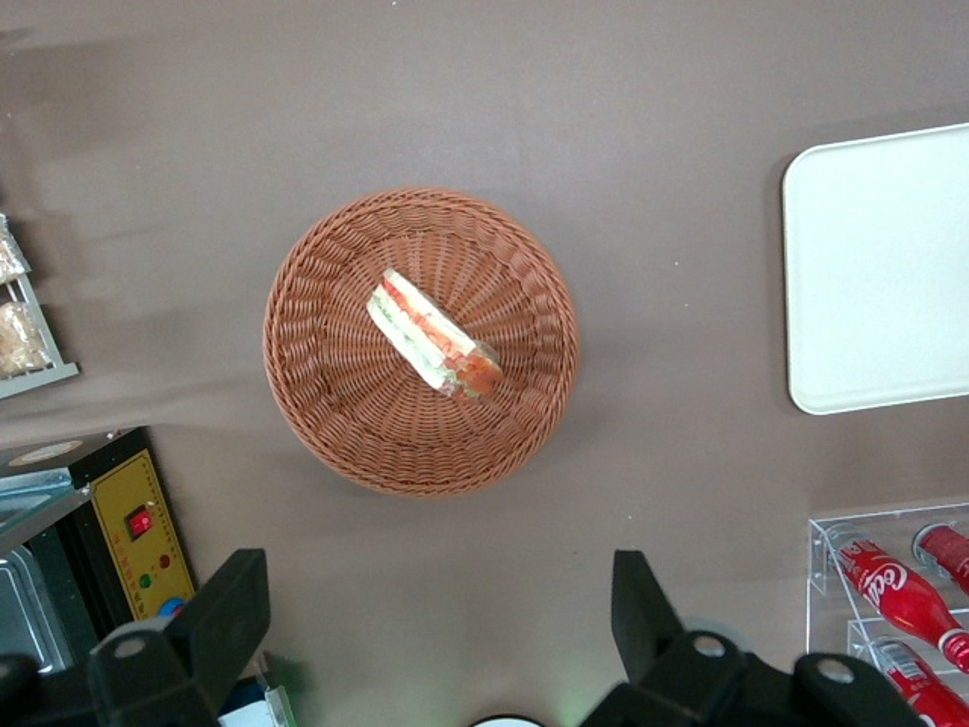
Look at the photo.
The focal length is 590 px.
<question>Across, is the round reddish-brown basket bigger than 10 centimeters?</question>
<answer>Yes.</answer>
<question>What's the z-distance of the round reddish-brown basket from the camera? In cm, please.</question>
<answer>That's 59.4 centimeters.</answer>
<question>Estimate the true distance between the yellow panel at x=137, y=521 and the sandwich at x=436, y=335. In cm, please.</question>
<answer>36.1 centimeters or so.</answer>
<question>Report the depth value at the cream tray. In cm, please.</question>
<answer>It's about 57.6 centimeters away.</answer>
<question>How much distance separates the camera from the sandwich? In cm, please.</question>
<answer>48.9 centimeters.</answer>
